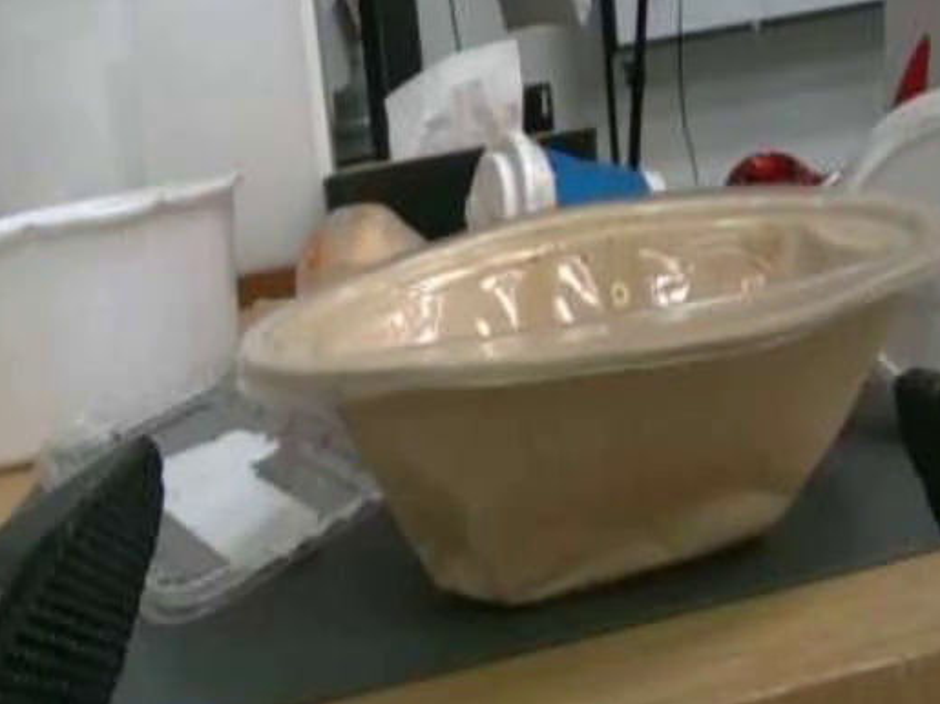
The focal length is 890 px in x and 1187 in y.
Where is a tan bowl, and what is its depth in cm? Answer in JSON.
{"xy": [586, 394], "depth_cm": 20.2}
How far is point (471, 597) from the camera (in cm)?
24.8
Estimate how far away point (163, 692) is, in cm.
23.1
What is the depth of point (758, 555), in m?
0.248
